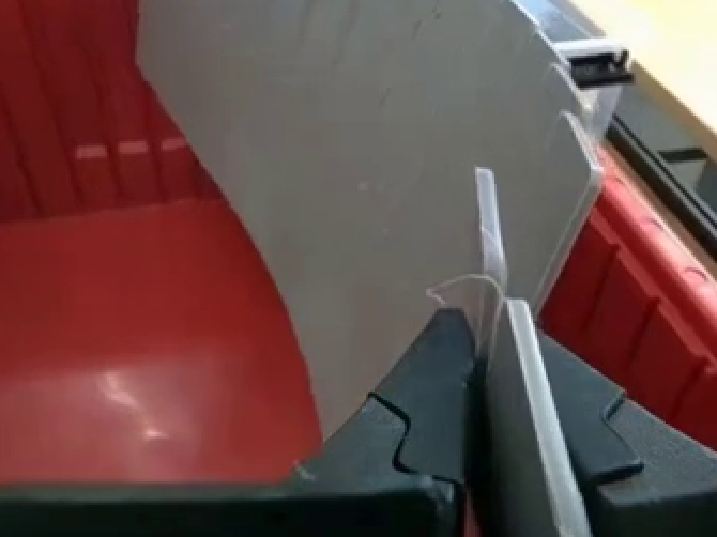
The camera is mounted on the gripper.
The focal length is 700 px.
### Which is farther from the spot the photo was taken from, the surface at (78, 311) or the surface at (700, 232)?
surface at (700, 232)

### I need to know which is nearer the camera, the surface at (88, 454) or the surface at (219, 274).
surface at (88, 454)

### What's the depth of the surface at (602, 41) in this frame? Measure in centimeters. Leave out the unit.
54.7

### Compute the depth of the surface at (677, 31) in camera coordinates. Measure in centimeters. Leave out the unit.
80.7

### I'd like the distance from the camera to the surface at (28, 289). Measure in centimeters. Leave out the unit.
50.5

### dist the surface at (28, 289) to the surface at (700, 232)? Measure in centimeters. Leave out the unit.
53.6

